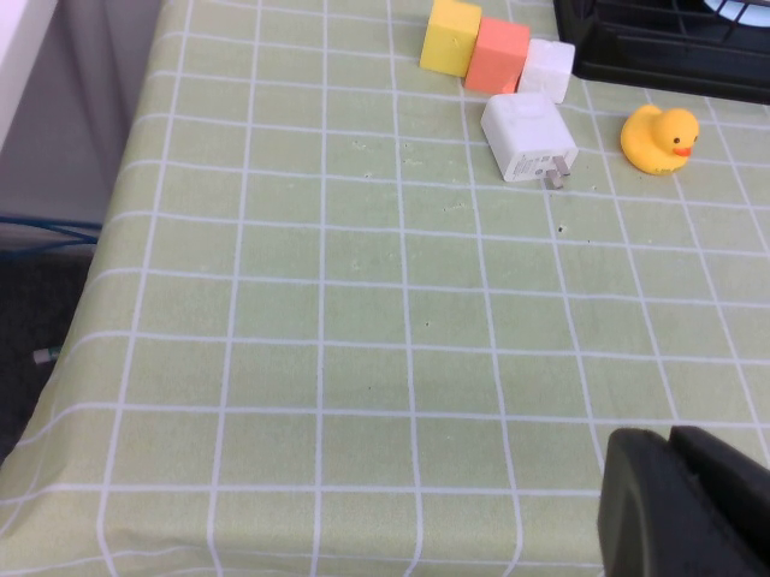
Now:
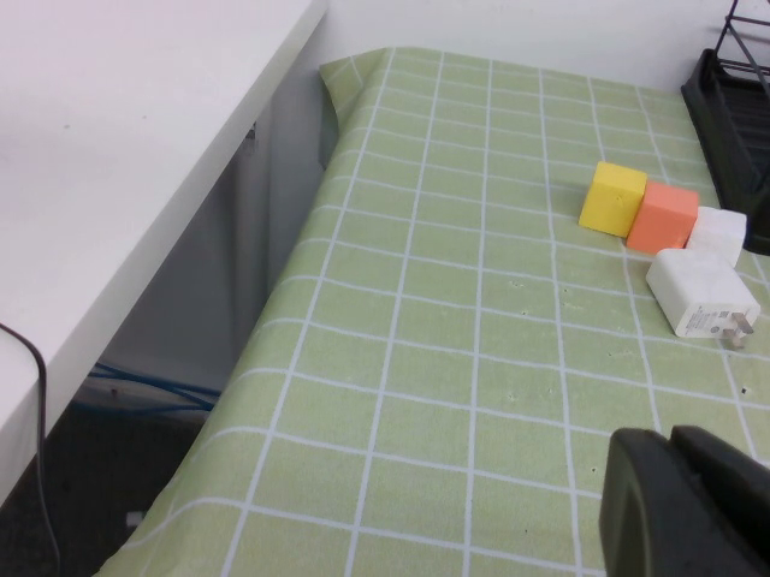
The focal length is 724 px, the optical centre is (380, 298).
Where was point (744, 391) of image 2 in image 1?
[560, 229]
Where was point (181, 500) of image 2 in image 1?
[60, 405]
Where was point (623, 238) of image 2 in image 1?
[462, 78]
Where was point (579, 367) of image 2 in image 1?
[417, 226]
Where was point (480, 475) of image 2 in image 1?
[329, 345]
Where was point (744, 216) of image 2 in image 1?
[572, 48]
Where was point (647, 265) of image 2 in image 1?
[482, 107]
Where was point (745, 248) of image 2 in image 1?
[576, 76]
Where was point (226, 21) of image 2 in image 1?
out of view
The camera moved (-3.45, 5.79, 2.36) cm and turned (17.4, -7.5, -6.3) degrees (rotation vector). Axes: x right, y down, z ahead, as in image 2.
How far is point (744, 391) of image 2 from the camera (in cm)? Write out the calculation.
In image 1: (560, 229)
Lens distortion: small
Corrected for the turn = (560, 229) rotated by (-17.4, 7.5, 6.3) degrees = (665, 480)
Parallax in y = 480 - 391 = 89 px
Pixels from centre = 480 - 298 = 182 px
Depth = (focal length * move down - pixels from centre * move ahead) / parallax = (724 * 5.79 - 182 * 2.36) / 89 = (4191.96 - 429.52) / 89 = 3762.44 / 89 = 42.3 cm
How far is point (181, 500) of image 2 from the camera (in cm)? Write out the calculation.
In image 1: (60, 405)
Lens distortion: small
Corrected for the turn = (60, 405) rotated by (-17.4, 7.5, 6.3) degrees = (123, 602)
Parallax in y = 602 - 500 = 102 px
Pixels from centre = 602 - 298 = 304 px
Depth = (focal length * move down - pixels from centre * move ahead) / parallax = (724 * 5.79 - 304 * 2.36) / 102 = (4191.96 - 717.44) / 102 = 3474.52 / 102 = 34.1 cm
